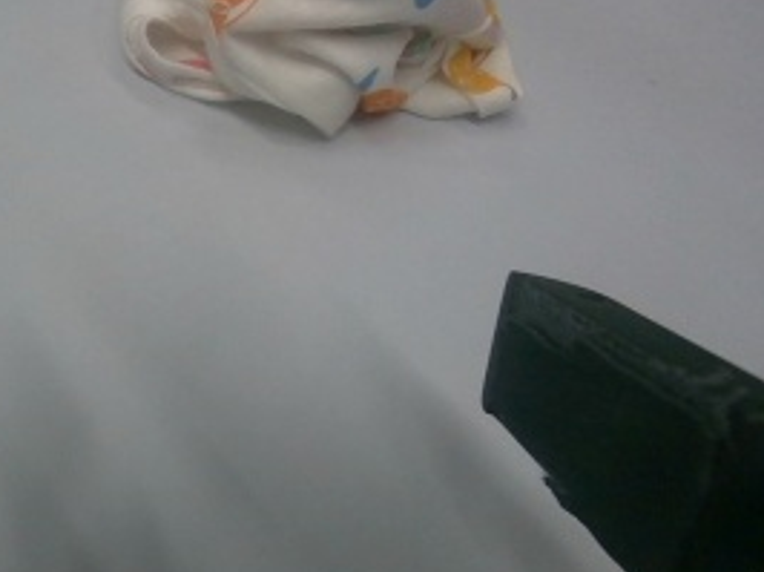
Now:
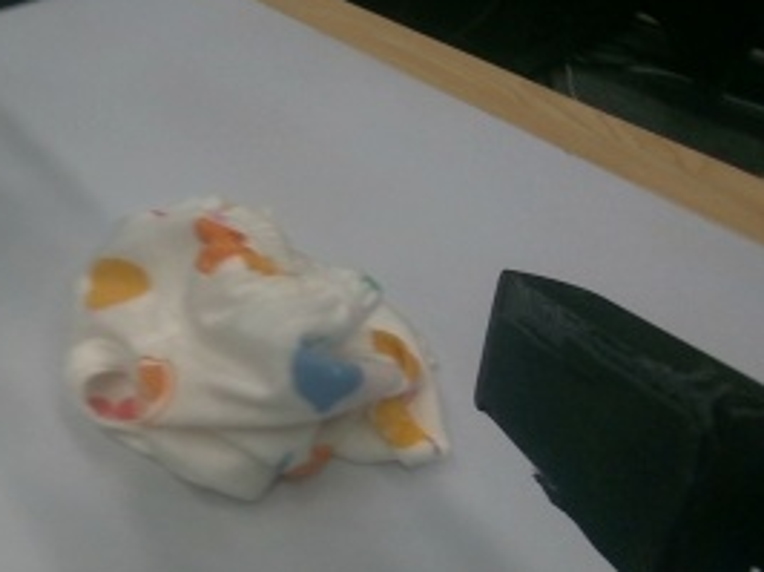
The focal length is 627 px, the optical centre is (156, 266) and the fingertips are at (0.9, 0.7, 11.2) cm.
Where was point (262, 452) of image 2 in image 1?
[349, 63]
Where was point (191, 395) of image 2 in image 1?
out of view
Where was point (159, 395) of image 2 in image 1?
[241, 1]
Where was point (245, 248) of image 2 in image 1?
out of view
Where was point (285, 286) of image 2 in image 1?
out of view
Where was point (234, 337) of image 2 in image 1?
out of view
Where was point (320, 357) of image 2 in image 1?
out of view
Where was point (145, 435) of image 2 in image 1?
[213, 72]
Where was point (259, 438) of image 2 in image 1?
[348, 47]
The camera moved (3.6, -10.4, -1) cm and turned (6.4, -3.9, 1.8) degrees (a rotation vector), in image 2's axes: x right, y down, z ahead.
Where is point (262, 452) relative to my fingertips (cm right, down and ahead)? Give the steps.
Match in image 1: (349, 63)
Lens distortion: small
With the camera's turn undone = (349, 63) rotated by (-6.4, 3.9, -1.8) degrees = (385, 128)
Parallax in y = 128 − 452 = -324 px
Pixels from centre = 128 − 266 = -138 px
Depth = (focal length × move down − pixels from centre × move ahead) ÷ parallax = (627 × (-10.4) − (-138) × (-1)) ÷ (-324) = (-6520.8 − 138) ÷ (-324) = -6658.8 ÷ (-324) = 20.6 cm
Right of the camera = (x − centre x) × depth ÷ focal length = (262 − 156) × 20.6 ÷ 627 = 3.5 cm
Down from the camera = (y − centre y) × depth ÷ focal length = (452 − 266) × 20.6 ÷ 627 = 6.1 cm
From the fingertips = (right, down, depth) − fingertips = (3.5, 6.1, 20.6) − (0.9, 0.7, 11.2) = (2.6, 5.4, 9.4) cm
Between the fingers? no
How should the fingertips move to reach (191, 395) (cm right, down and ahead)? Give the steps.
Match in image 1: out of view, so can't triangulate
Depth by eye ≈ 20.3 cm
Right of the camera = (x − centre x) × depth ÷ focal length = (191 − 156) × 20.3 ÷ 627 = 1.1 cm
Down from the camera = (y − centre y) × depth ÷ focal length = (395 − 266) × 20.3 ÷ 627 = 4.2 cm
From the fingertips = (right, down, depth) − fingertips = (1.1, 4.2, 20.3) − (0.9, 0.7, 11.2) = (0.2, 3.5, 9.1) cm
Between the fingers? no
